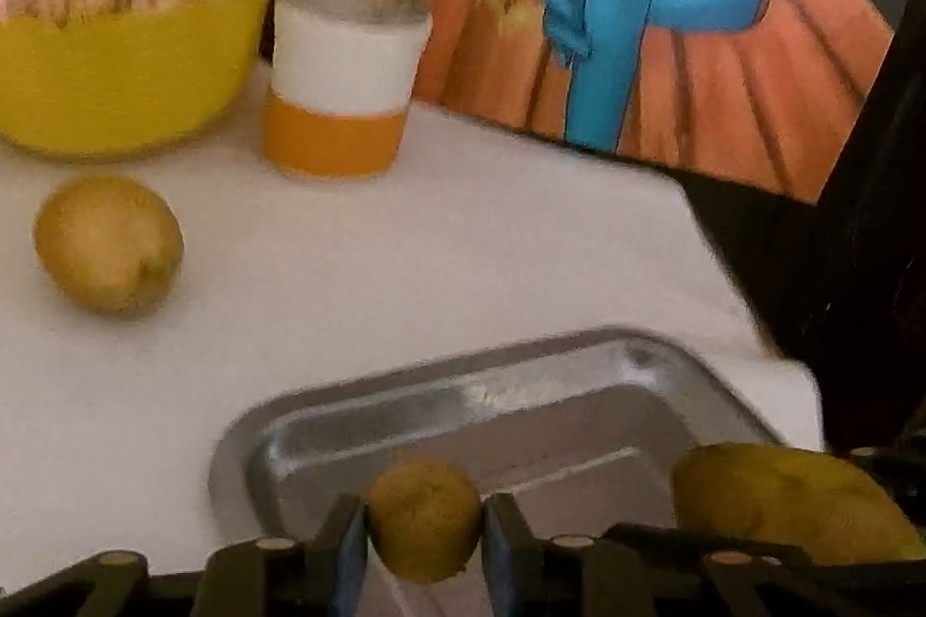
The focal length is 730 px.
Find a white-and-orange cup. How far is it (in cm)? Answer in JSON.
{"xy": [340, 88], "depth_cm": 34.8}
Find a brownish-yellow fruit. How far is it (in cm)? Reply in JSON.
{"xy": [108, 243], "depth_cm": 24.2}
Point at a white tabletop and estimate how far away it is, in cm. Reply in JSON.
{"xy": [46, 440], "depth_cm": 21.6}
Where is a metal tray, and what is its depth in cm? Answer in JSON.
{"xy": [515, 381], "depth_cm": 27.1}
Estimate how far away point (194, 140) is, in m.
0.40
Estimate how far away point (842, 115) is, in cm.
72.4
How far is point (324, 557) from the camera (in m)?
0.11
